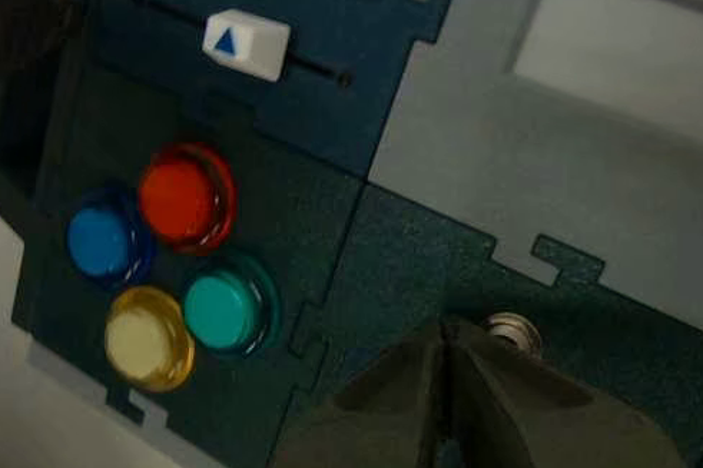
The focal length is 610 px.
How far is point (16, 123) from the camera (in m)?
0.208
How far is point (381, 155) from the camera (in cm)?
15.4
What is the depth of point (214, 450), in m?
0.187
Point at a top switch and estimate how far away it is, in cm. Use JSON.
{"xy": [242, 39], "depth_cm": 14.7}
